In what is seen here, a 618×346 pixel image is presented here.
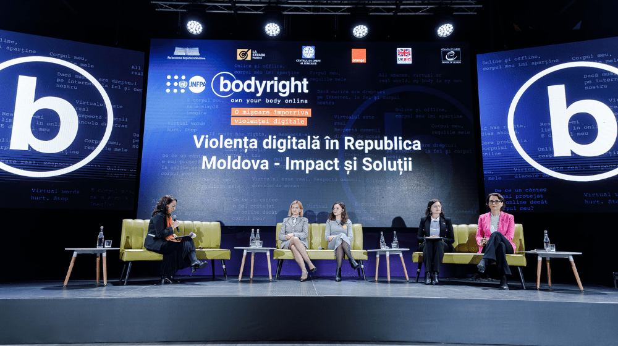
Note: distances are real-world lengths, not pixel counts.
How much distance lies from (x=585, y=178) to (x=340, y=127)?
3248mm

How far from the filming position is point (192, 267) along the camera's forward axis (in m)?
3.88

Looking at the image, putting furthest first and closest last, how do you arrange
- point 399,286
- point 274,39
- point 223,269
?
point 274,39
point 223,269
point 399,286

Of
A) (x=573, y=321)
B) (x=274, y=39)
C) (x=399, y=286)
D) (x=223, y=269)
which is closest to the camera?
(x=573, y=321)

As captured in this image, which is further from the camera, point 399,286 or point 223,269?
point 223,269

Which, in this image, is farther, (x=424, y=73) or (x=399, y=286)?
(x=424, y=73)

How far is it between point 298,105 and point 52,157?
334 cm

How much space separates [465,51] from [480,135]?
126cm

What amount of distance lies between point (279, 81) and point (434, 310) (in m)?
3.77

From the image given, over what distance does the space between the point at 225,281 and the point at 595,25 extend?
20.8ft

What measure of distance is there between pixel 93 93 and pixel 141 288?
118 inches

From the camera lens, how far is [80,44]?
16.5ft

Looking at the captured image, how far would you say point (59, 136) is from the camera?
15.6 feet

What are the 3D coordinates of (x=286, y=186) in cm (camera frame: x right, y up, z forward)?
(-31, -19, 501)

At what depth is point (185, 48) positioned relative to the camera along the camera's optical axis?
5301 mm

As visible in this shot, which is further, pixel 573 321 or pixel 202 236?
pixel 202 236

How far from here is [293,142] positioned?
5117 mm

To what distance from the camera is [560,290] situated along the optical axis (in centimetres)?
357

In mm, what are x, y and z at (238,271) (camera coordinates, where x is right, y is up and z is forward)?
(-1000, -1405, 5129)

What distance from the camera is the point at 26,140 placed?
15.2 ft

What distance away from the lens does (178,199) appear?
4926mm

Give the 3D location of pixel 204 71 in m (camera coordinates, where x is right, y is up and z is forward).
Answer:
(-1.52, 1.48, 5.26)

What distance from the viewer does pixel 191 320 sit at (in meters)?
2.69
